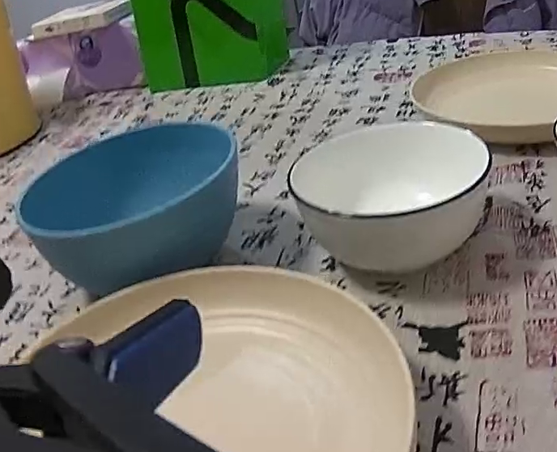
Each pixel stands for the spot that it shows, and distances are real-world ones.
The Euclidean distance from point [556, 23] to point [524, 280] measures 1134 millimeters.
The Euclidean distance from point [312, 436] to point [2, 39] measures 652 millimeters.
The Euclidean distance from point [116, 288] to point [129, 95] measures 533 millimeters.
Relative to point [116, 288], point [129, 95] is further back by 473 millimeters.
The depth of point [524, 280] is 319 millimeters.
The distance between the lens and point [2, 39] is 688 millimeters.
